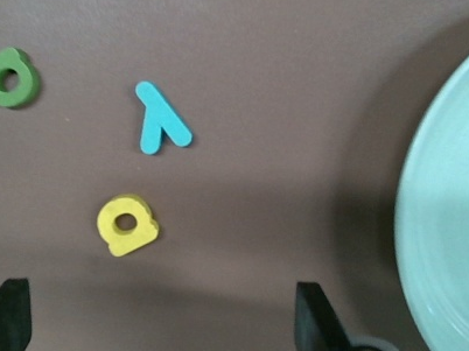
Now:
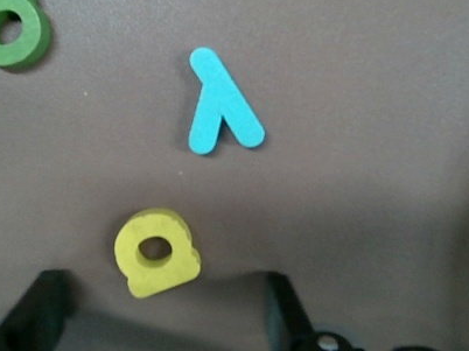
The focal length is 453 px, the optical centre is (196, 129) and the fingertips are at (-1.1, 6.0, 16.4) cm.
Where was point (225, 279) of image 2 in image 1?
[177, 237]
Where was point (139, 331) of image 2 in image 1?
[121, 280]
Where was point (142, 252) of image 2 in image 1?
[117, 225]
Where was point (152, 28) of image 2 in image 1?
[109, 70]
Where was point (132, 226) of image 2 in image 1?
[108, 208]
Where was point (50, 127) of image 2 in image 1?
[45, 145]
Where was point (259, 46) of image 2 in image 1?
[184, 76]
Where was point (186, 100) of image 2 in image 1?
[136, 118]
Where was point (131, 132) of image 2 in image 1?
[101, 143]
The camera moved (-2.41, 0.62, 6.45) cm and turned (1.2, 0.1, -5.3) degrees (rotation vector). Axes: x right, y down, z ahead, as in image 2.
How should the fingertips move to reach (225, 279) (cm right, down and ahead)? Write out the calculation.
Same point in image 1: (177, 237)
Lens distortion: small
Corrected for the turn = (177, 237) rotated by (-1.2, -0.1, 5.3) degrees = (166, 245)
Shift in x = 166 − 225 = -59 px
Pixels from centre = 166 − 196 = -30 px
Depth = (focal length × move right − pixels from centre × move ahead) / shift = (453 × (-2.41) − (-30) × 6.45) / (-59) = (-1091.73 − (-193.5)) / (-59) = -898.23 / (-59) = 15.2 cm
Right of the camera = (x − centre x) × depth / focal length = (225 − 196) × 15.2 / 453 = 1.0 cm
Down from the camera = (y − centre y) × depth / focal length = (279 − 129) × 15.2 / 453 = 5.0 cm
Offset = (right, down, depth) − fingertips = (1.0, 5.0, 15.2) − (-1.1, 6.0, 16.4) = (2.1, -1.0, -1.2) cm
If I closed now, would that point be between the fingertips? maybe
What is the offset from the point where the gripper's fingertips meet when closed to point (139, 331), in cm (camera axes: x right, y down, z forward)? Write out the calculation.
Same point in image 1: (121, 280)
Lens distortion: small
Corrected for the turn = (121, 280) rotated by (-1.2, -0.1, 5.3) degrees = (105, 283)
Shift in y = 283 − 331 = -48 px
Pixels from centre = 283 − 129 = 154 px
Depth = (focal length × move down − pixels from centre × move ahead) / shift = (453 × 0.62 − 154 × 6.45) / (-48) = (280.86 − 993.3) / (-48) = -712.44 / (-48) = 14.8 cm
Right of the camera = (x − centre x) × depth / focal length = (139 − 196) × 14.8 / 453 = -1.9 cm
Down from the camera = (y − centre y) × depth / focal length = (331 − 129) × 14.8 / 453 = 6.6 cm
Offset = (right, down, depth) − fingertips = (-1.9, 6.6, 14.8) − (-1.1, 6.0, 16.4) = (-0.8, 0.6, -1.6) cm
If I closed now, would that point be between the fingertips? yes
